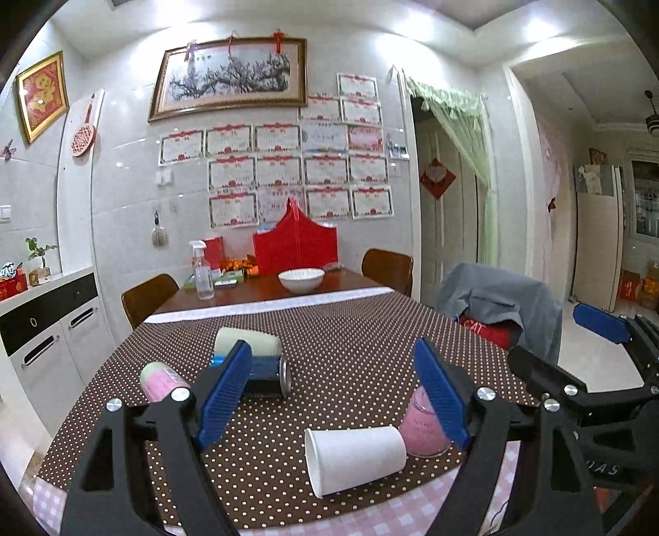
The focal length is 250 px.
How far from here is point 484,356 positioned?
0.397 m

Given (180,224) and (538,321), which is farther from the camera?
(180,224)

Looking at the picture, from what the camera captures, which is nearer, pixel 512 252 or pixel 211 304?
pixel 211 304

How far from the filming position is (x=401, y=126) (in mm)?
1465

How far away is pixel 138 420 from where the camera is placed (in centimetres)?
5.9

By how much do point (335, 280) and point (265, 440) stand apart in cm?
81.1

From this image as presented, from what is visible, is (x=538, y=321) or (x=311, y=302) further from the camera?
(x=311, y=302)

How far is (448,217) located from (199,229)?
2.122 m

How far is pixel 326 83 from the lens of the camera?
126.4cm

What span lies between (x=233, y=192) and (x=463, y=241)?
6.549 ft

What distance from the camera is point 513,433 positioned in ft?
0.191

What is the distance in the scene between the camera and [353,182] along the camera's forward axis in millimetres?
1453

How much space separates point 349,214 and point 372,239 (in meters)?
0.220

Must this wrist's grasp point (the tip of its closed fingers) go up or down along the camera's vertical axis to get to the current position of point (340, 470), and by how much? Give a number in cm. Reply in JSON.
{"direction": "down", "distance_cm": 13.3}

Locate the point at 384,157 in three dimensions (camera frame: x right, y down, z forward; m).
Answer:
(0.337, -0.753, 1.476)

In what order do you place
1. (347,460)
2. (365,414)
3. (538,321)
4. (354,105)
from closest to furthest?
(347,460), (365,414), (538,321), (354,105)

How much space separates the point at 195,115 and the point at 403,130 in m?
1.323

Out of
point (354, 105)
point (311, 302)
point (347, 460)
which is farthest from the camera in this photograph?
point (354, 105)

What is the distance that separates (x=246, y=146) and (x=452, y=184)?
1844 mm

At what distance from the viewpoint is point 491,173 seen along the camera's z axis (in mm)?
1742

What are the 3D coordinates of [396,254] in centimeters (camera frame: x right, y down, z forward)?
(29.7, -9.6, 113.1)

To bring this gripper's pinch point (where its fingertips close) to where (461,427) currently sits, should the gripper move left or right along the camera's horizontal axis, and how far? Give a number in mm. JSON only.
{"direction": "right", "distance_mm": 45}

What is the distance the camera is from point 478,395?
2.81 inches

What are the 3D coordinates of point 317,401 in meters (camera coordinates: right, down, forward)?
(-0.020, 0.184, 0.340)

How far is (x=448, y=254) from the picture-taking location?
2314 mm

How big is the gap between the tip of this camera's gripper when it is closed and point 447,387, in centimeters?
6.5

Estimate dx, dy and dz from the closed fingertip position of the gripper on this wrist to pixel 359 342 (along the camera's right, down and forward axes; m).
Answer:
(0.059, 0.104, 0.388)
